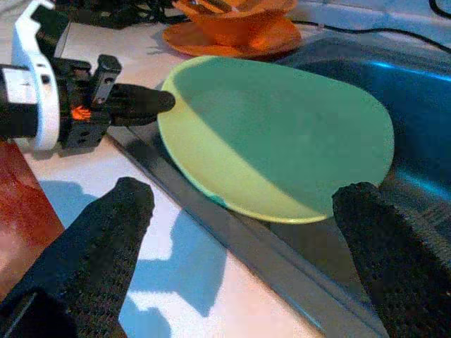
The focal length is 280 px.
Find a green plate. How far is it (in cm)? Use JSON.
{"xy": [266, 137], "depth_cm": 24.8}
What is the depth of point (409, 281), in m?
0.066
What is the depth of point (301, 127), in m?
0.260
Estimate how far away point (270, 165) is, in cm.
23.8
